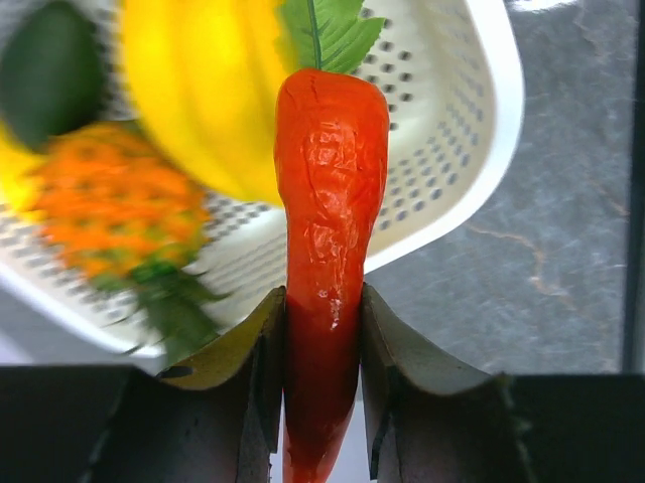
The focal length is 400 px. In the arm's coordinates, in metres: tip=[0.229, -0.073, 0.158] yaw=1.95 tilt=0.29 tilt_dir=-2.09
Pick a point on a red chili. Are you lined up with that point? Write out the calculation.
Red chili: at (331, 150)
Where the gripper would land: (323, 292)
Gap right in the image: about 0.002 m
Gap up in the image: about 0.055 m
Image right, in the arm's axes = (cos(yaw), sin(yaw)) = (cos(1.95), sin(1.95)) = (-0.370, 0.929)
Image up, in the arm's axes = (-sin(yaw), cos(yaw)) = (-0.929, -0.370)
Move = gap right * image right + gap up * image up = 0.002 * (-0.370, 0.929) + 0.055 * (-0.929, -0.370) = (-0.052, -0.018) m
New position = tip + move = (0.229, -0.073) + (-0.052, -0.018) = (0.177, -0.091) m
Length of the move = sqrt((-0.052)^2 + (-0.018)^2) = 0.055 m
Lined up (within 0.02 m)? 0.055 >= 0.02, so no
